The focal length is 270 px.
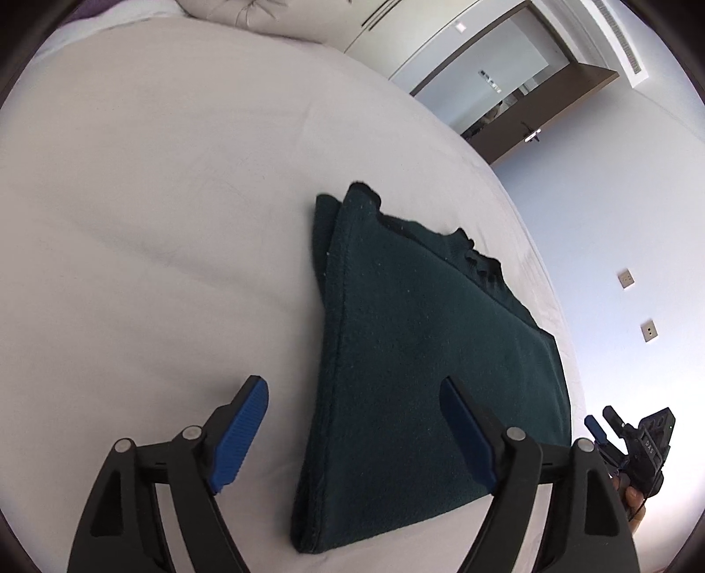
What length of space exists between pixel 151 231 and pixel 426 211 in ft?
0.952

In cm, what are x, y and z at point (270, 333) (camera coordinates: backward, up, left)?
(-12.9, -1.4, 4.2)

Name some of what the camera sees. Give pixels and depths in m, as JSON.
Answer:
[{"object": "dark green fleece garment", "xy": [423, 366], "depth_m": 0.164}, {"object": "white-sheeted bed", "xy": [154, 221], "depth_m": 0.111}]

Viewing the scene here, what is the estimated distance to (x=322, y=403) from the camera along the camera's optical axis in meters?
0.117

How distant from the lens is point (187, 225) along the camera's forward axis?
0.123m

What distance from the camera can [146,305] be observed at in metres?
0.096

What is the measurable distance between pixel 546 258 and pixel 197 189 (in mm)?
1761

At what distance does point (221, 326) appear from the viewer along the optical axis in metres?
0.115

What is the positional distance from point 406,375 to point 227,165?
0.184 meters

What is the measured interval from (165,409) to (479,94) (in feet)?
12.364

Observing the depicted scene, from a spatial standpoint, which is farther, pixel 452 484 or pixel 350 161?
pixel 350 161

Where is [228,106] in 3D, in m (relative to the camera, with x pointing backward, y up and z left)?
(-0.185, 0.192, 0.121)

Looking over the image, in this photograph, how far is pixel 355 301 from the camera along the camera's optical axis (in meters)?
0.152

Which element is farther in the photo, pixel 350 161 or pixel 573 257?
pixel 573 257

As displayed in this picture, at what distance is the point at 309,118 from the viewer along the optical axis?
0.835ft

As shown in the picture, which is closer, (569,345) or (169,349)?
(169,349)

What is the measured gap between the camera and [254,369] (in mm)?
116

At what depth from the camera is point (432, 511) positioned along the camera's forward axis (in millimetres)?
120
